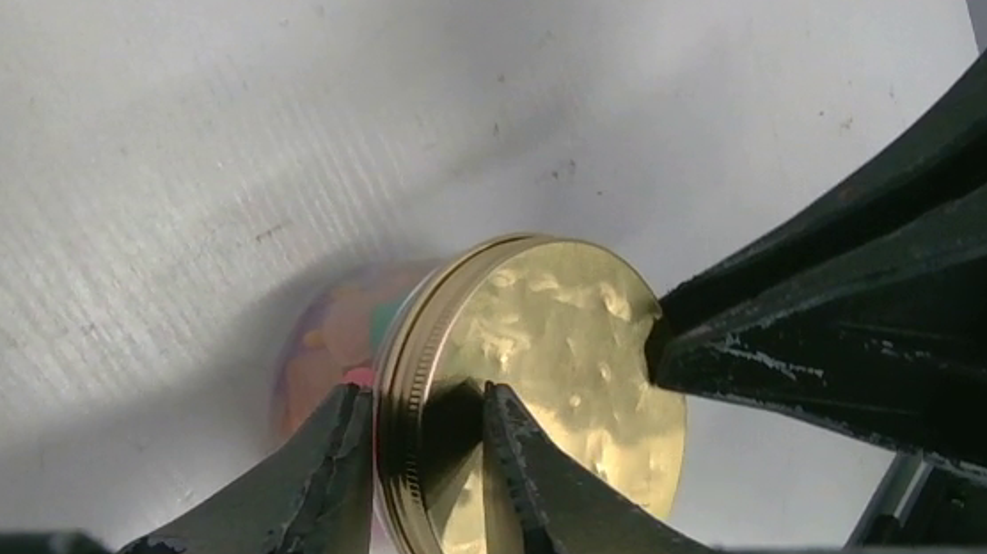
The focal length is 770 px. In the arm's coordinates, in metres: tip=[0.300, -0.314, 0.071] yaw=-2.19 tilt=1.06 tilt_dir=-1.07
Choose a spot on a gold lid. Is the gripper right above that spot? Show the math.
Gold lid: at (533, 316)
Going straight down, the gripper lands at: (428, 404)
Gap right in the image ≈ 0.019 m
Gap up in the image ≈ 0.018 m
Image right, in the arm's axes = (cos(yaw), sin(yaw)) = (cos(-2.19), sin(-2.19)) = (-0.580, -0.814)
Image up, in the arm's axes = (-sin(yaw), cos(yaw)) = (0.814, -0.580)
Move = gap right · image right + gap up · image up = 0.019 · (-0.580, -0.814) + 0.018 · (0.814, -0.580) = (0.004, -0.026) m
Target = tip + move = (0.300, -0.314) + (0.004, -0.026) = (0.304, -0.340) m
Distance to move = √(0.004² + (-0.026)²) = 0.026 m
Lined up (within 0.02 m)? 0.026 ≥ 0.02, so no
